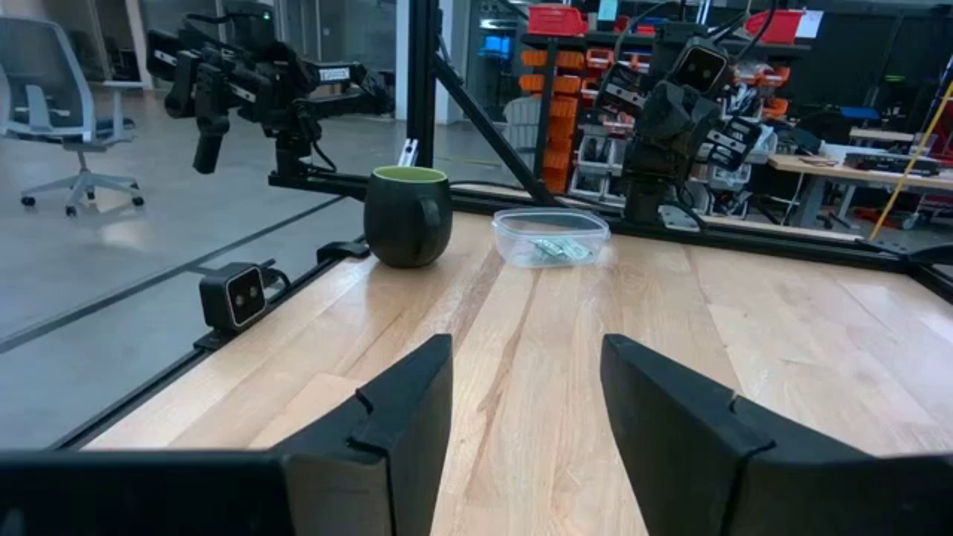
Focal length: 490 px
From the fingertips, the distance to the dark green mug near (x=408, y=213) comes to 0.425 meters.
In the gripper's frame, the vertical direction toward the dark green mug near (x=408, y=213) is down.
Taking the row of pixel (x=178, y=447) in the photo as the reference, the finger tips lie above it.
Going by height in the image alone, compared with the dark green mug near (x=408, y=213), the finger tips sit lower.
